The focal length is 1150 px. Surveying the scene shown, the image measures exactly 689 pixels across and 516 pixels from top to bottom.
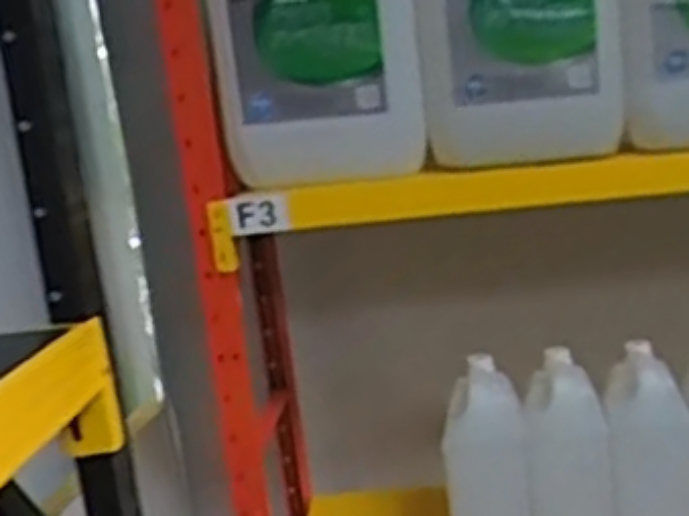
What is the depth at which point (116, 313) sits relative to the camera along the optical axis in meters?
2.330

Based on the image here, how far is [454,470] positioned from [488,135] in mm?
499

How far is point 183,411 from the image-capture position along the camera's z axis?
2265 millimetres

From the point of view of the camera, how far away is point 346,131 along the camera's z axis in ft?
5.365

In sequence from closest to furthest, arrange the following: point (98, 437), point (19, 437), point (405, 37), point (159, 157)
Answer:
point (19, 437)
point (98, 437)
point (405, 37)
point (159, 157)

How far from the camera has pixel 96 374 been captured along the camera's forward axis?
85.3 centimetres

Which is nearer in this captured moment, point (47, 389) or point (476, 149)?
point (47, 389)

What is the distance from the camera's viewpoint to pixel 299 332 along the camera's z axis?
230.6cm

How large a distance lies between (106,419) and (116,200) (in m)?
1.483

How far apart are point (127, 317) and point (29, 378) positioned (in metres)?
1.642

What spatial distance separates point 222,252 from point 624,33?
0.634 m

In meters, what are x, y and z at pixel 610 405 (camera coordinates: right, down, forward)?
(0.404, 0.223, 1.710)

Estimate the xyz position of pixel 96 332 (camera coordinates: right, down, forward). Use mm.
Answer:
(-176, 54, 851)

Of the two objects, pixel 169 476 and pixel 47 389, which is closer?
pixel 47 389

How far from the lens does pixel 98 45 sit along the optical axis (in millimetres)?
2230

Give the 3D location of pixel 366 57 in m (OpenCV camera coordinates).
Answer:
(0.032, -0.268, 1.586)

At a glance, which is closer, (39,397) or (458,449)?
(39,397)

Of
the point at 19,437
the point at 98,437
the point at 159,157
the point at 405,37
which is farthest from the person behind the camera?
the point at 159,157

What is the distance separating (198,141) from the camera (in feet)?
5.319

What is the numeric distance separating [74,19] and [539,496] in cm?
126.3

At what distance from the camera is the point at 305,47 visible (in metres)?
1.586

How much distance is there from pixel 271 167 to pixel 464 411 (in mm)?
445

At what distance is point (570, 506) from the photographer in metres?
1.691
